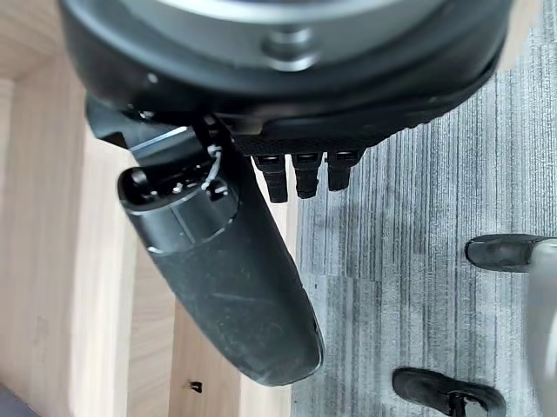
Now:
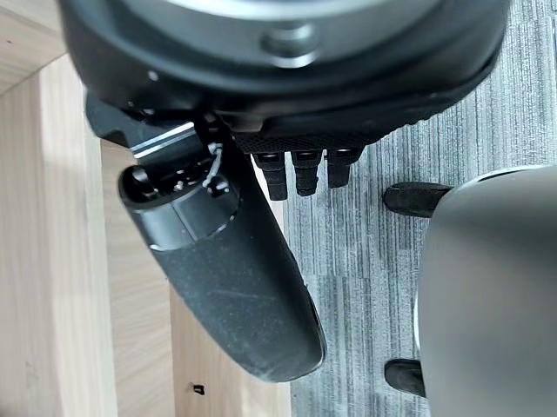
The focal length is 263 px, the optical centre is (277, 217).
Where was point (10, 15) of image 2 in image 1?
out of view
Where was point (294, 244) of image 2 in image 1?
[306, 243]
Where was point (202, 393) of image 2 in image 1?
[199, 390]
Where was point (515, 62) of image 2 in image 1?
[536, 80]
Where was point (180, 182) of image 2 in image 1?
on the gripper
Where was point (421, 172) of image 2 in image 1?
[439, 178]
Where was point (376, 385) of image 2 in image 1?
[382, 394]
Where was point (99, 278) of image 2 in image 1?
[129, 231]
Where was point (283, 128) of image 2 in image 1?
on the gripper
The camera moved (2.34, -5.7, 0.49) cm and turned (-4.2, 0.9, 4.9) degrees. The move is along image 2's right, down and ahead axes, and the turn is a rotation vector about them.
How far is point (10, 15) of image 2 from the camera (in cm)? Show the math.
In image 1: out of view, so can't triangulate
Depth by eye ≈ 21.6 cm
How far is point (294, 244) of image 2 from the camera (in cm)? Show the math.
In image 1: (306, 243)
Lens distortion: small
Without the rotation = (306, 243) rotated by (4.2, -0.9, -4.9) degrees = (303, 221)
Shift in y = 221 − 244 = -23 px
Pixels from centre = 221 − 217 = 4 px
Depth = (focal length × move down − pixels from centre × move ahead) / shift = (263 × (-5.7) − 4 × 0.49) / (-23) = (-1499.1 − 1.96) / (-23) = -1501.06 / (-23) = 65.3 cm
